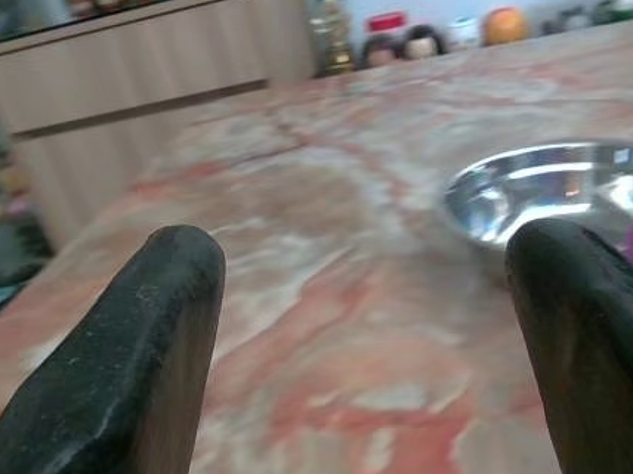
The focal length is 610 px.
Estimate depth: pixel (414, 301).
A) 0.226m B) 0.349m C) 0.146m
B)
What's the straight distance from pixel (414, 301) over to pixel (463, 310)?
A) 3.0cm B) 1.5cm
A)
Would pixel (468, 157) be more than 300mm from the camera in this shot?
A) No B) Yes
B)
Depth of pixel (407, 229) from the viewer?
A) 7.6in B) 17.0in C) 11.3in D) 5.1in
B)
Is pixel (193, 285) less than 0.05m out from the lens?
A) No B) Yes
A)
